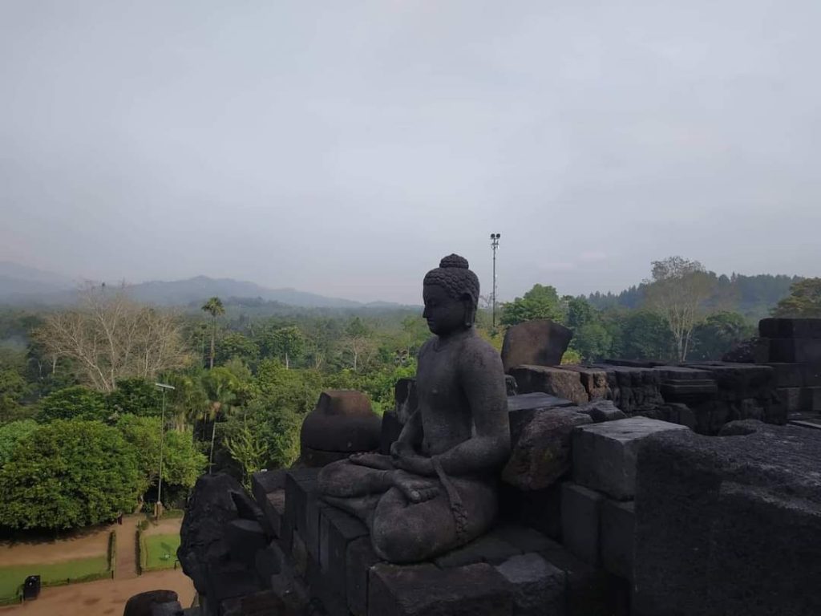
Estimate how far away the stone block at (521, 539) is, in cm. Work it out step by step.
Endpoints: (494, 532), (556, 546)
Real size: about 32.2 cm
Size in the image = sqrt((556 - 494)^2 + (546 - 532)^2) = 64 px
Focal length: about 540 px
Depth = focal length * real size / size in the image = 540 * 32.2 / 64 = 271.7 cm
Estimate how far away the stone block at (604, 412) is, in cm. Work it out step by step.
Endpoints: (577, 407), (625, 417)
Real size: about 26.4 cm
Size in the image = sqrt((625 - 577)^2 + (417 - 407)^2) = 49 px
Depth = focal length * real size / size in the image = 540 * 26.4 / 49 = 290.9 cm
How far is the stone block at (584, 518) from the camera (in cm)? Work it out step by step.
Endpoints: (582, 486), (579, 557)
Real size: about 32.8 cm
Size in the image = sqrt((582 - 579)^2 + (557 - 486)^2) = 71 px
Depth = focal length * real size / size in the image = 540 * 32.8 / 71 = 249.5 cm
